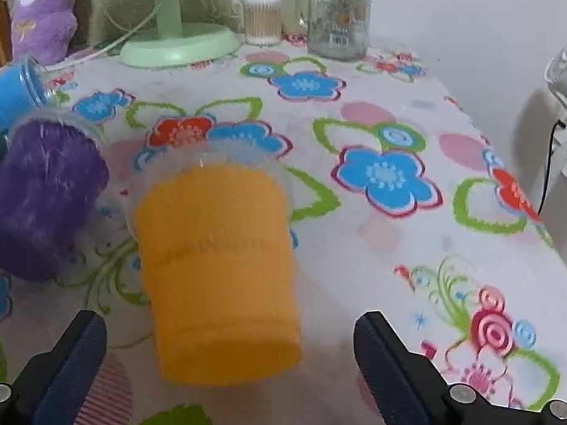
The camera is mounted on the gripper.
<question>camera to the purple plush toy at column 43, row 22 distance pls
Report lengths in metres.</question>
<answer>About 0.489 metres.</answer>
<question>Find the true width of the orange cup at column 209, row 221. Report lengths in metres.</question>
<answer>Around 0.056 metres, I'd say.</answer>
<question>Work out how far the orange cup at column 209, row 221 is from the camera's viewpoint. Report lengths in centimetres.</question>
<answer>13.2 centimetres, roughly.</answer>
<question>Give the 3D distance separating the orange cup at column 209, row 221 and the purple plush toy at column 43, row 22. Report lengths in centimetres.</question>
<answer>Roughly 55.4 centimetres in a straight line.</answer>
